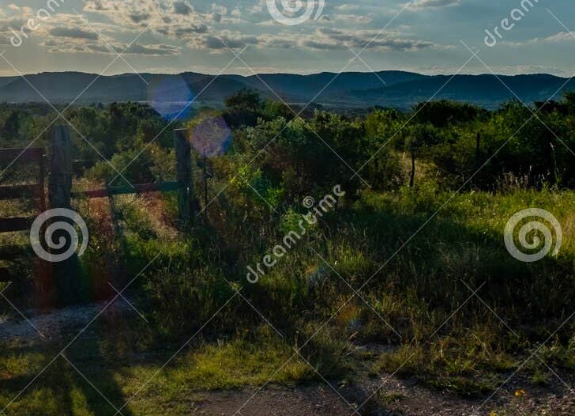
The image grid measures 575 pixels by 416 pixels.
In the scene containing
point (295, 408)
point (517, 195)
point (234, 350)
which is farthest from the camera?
point (517, 195)

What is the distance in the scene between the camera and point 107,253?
32.3 feet

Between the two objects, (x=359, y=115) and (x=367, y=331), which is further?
(x=359, y=115)

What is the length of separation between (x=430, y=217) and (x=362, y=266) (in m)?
3.35

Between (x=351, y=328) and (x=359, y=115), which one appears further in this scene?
(x=359, y=115)

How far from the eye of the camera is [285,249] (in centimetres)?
1050

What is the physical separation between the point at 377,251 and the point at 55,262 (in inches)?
180

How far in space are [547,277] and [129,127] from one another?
20785 millimetres

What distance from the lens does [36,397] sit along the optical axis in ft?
20.7

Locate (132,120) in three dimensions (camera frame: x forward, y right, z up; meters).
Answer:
(28.49, -6.47, 3.62)

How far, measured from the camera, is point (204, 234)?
11510 millimetres

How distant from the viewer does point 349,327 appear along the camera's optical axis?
8156mm

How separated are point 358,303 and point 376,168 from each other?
29.0 ft

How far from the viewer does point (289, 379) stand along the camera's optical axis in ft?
22.6

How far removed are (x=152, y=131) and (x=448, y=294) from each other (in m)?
19.0

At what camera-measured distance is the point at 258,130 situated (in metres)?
17.3

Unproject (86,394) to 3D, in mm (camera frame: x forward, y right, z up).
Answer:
(6425, -1850, -1704)

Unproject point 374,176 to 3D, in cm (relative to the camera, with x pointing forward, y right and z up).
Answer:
(1713, 201, 77)

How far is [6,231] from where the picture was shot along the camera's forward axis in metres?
9.61

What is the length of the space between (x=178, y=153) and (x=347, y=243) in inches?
132

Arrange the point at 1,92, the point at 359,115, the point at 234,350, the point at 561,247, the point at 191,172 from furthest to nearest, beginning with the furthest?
the point at 1,92
the point at 359,115
the point at 191,172
the point at 561,247
the point at 234,350

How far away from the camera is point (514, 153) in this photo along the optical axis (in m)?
18.5
